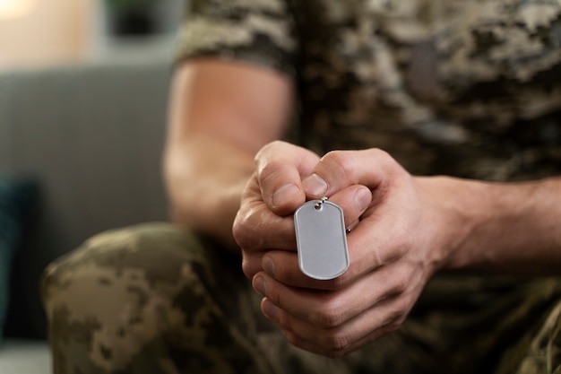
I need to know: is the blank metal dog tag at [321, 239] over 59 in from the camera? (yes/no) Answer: No.
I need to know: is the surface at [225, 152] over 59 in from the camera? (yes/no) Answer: No.
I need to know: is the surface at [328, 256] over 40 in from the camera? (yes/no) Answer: No.
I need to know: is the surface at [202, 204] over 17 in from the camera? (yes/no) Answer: Yes.
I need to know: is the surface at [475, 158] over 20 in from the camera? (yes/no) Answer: Yes.
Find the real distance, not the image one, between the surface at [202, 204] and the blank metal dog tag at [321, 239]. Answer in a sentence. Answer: The estimated distance from the blank metal dog tag at [321, 239] to the surface at [202, 204] is 10.0 in.
